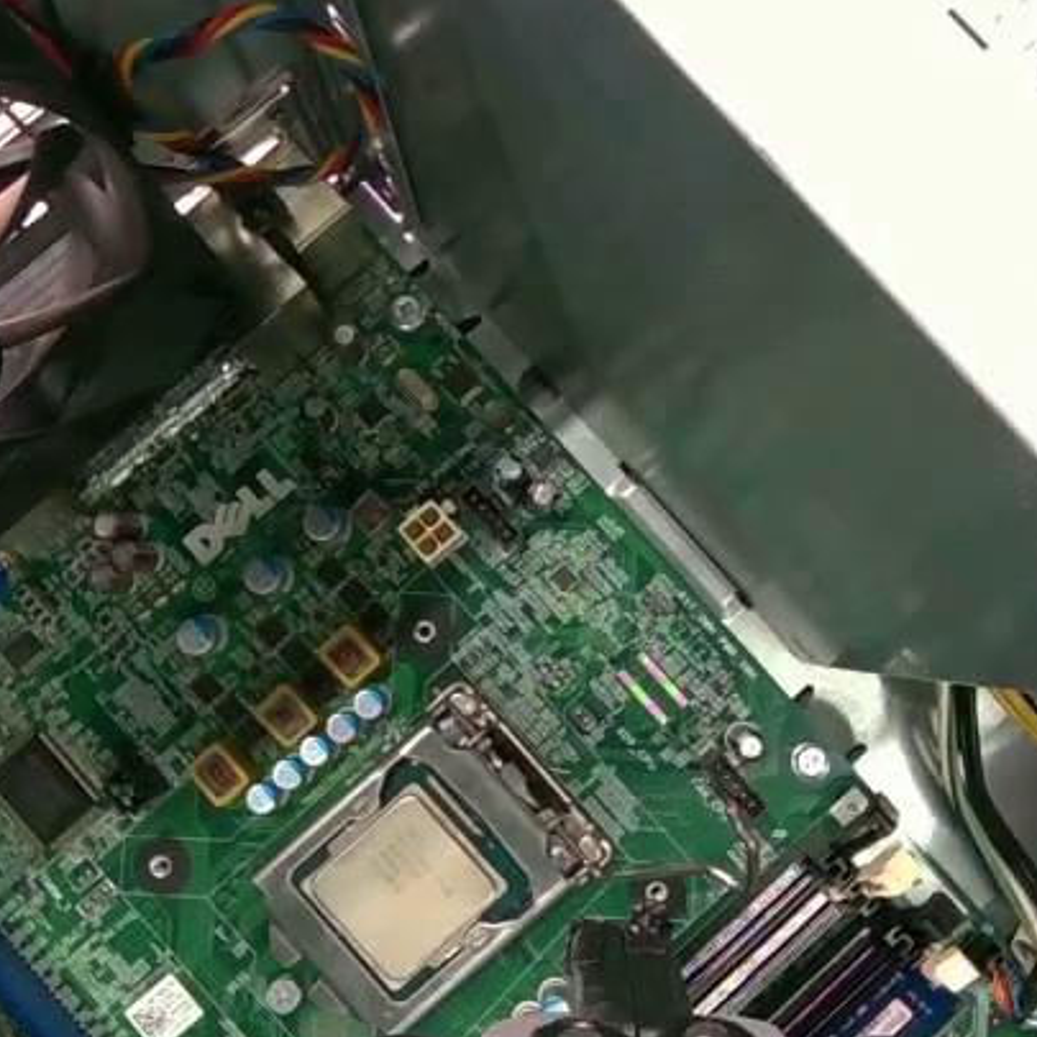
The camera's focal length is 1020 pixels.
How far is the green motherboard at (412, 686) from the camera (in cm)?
21.9
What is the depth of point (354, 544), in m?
0.222
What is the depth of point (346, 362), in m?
0.225
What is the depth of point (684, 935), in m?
0.218
